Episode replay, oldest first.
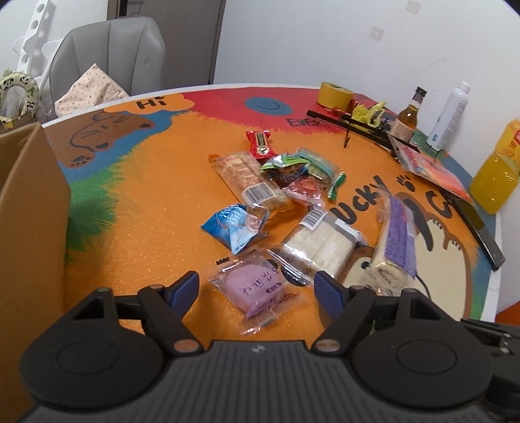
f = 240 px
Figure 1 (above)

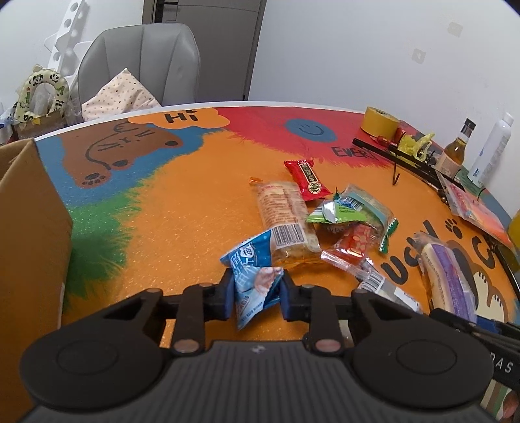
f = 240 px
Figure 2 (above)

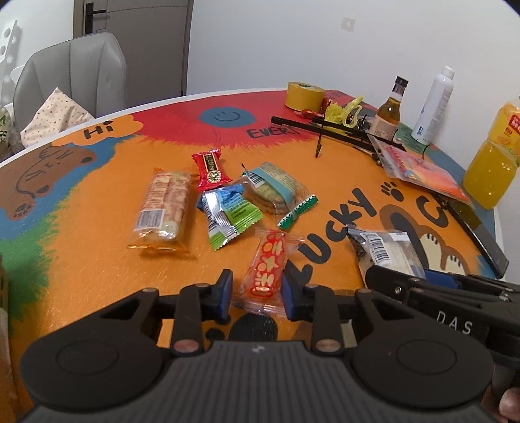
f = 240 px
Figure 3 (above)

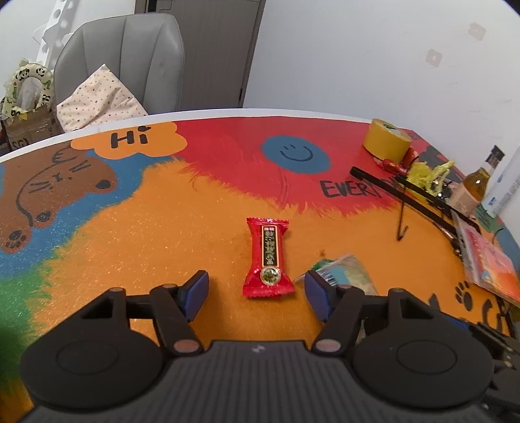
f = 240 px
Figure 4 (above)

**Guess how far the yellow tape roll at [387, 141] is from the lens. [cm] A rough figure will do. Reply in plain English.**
It's roughly 33 cm from the lens.

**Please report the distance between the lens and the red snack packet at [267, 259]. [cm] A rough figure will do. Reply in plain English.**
It's 17 cm away.

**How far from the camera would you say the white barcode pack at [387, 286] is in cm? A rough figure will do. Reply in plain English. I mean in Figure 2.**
Depth: 15 cm.

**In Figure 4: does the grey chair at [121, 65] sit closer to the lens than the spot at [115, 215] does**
nope

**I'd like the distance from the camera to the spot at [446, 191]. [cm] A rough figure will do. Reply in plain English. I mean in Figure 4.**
It's 32 cm away.

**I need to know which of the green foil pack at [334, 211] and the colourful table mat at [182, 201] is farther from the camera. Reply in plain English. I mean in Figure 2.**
The more distant is the colourful table mat.

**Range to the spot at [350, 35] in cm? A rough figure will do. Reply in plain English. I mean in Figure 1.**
Estimated at 72 cm.

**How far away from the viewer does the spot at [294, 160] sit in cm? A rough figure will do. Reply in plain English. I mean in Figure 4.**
It's about 29 cm away.

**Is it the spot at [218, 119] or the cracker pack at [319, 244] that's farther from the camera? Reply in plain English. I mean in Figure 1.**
I think the spot at [218, 119].

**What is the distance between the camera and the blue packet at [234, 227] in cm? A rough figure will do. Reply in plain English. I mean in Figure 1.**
It's 18 cm away.

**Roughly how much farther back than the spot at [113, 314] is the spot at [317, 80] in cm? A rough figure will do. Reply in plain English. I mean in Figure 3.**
It's 75 cm farther away.

